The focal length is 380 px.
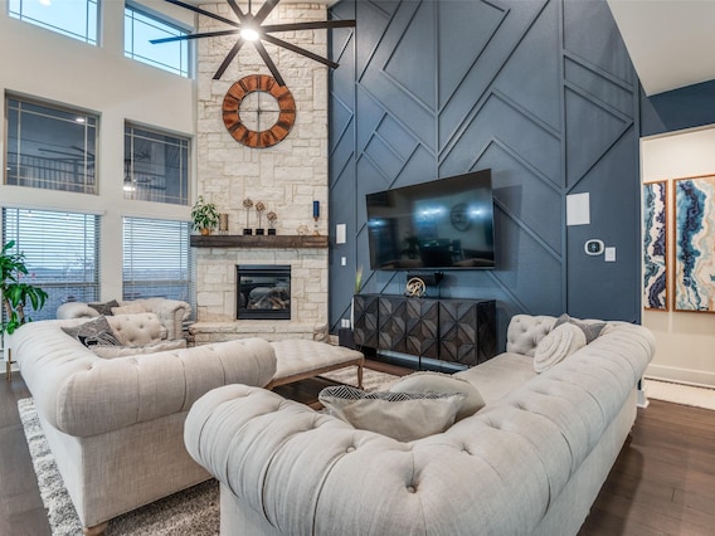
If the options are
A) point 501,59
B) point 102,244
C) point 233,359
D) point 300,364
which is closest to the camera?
point 233,359

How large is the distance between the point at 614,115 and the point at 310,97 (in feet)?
13.5

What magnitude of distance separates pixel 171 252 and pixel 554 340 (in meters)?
5.31

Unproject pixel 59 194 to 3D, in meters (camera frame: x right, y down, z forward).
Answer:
(-3.57, -0.88, 4.68)

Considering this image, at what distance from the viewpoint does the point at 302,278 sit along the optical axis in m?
5.69

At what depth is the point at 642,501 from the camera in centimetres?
179

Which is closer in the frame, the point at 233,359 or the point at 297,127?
the point at 233,359

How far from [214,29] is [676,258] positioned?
668 cm

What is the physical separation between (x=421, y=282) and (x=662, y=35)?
113 inches

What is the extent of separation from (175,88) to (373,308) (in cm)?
437

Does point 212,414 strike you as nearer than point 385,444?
No

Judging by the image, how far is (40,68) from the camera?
4594mm

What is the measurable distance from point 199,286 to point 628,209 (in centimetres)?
530

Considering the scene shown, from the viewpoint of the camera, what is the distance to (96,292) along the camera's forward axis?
5.05 metres

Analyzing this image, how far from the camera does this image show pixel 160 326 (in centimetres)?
389

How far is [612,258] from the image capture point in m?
3.15

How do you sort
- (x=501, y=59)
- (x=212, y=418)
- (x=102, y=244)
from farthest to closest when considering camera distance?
(x=102, y=244) → (x=501, y=59) → (x=212, y=418)

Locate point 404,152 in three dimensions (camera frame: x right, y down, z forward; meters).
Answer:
(0.59, -1.43, 4.72)

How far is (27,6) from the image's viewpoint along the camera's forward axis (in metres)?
4.55

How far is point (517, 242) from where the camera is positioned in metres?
3.75

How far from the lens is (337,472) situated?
0.70 m

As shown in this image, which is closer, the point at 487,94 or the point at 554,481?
the point at 554,481

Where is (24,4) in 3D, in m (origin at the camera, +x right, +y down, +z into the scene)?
(-3.86, -3.06, 4.54)
